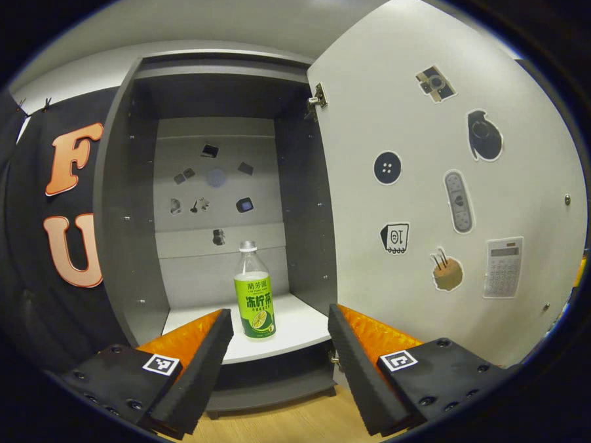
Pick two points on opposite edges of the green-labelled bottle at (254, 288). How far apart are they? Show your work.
Actual size ≈ 5.9 cm
Opposite edges: (235, 291), (271, 287)
Size in the image = √((271 - 235)² + (291 - 287)²) = 36 px
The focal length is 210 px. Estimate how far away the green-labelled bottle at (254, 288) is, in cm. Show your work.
Distance = focal length · actual size / size in the image = 210 · 5.9 / 36 = 34.4 cm
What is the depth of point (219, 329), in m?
0.114
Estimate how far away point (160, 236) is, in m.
0.490
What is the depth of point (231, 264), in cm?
55.1
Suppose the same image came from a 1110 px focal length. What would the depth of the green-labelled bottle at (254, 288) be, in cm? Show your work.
Distance = focal length · actual size / size in the image = 1110 · 5.9 / 36 = 181.9 cm
